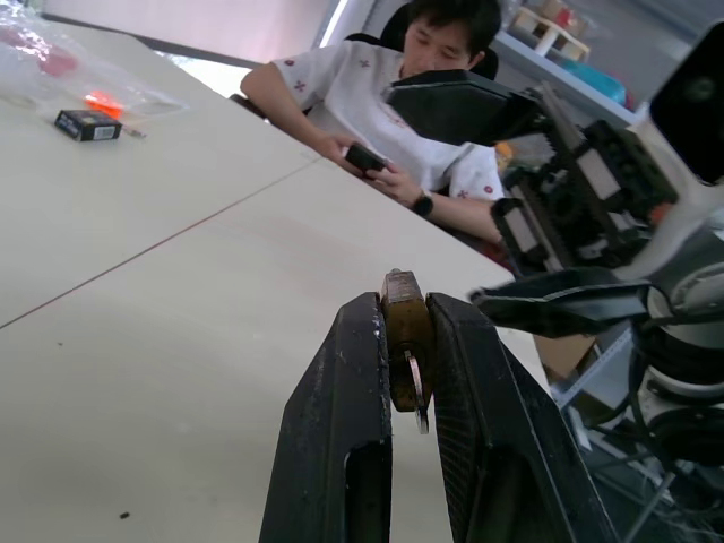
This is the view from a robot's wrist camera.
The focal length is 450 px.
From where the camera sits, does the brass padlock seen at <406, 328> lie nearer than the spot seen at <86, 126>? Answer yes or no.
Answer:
Yes
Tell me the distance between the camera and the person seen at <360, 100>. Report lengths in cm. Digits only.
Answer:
104.1
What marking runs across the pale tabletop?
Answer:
A thin red line
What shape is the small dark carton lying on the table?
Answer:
Rectangular box
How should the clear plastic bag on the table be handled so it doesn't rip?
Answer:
Gently, without pulling hard
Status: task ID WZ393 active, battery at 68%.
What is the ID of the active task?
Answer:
The active task ID is WZ393.
